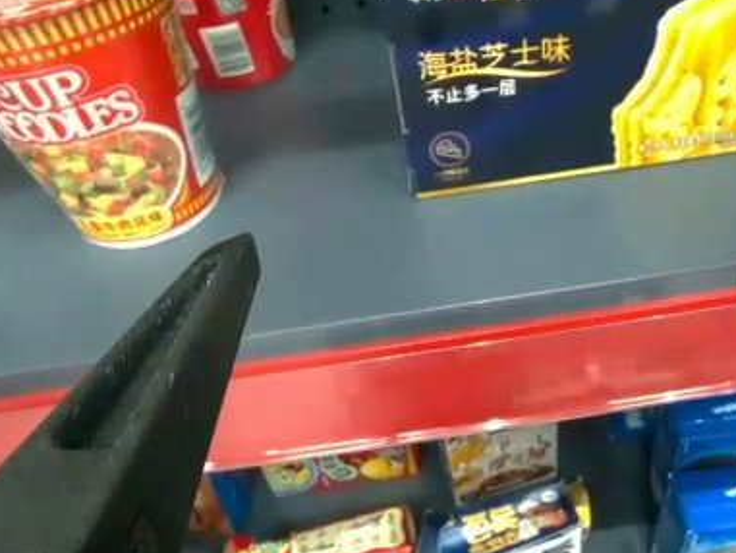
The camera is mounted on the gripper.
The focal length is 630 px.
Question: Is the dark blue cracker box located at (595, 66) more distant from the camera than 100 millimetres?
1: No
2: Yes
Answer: 2

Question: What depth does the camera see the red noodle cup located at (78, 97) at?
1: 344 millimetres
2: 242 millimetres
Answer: 2

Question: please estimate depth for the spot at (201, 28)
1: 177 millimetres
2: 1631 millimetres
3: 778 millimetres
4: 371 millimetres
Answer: 4

